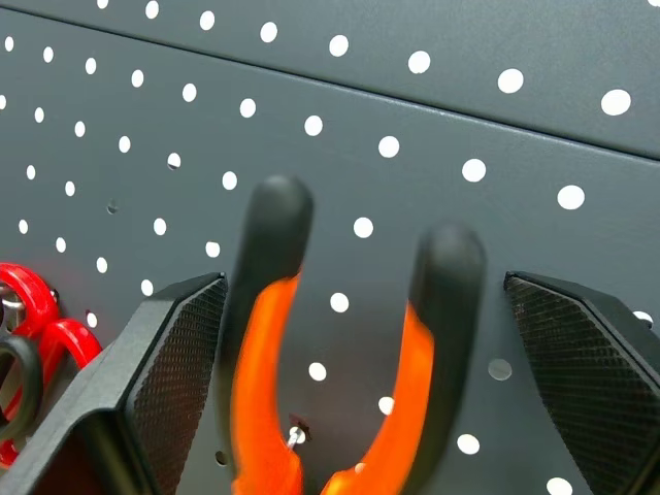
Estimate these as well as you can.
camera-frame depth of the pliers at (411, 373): 0.083 meters
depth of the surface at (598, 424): 0.069 meters
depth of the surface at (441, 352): 0.085 meters
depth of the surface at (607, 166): 0.101 meters
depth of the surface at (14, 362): 0.159 meters
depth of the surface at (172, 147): 0.146 meters
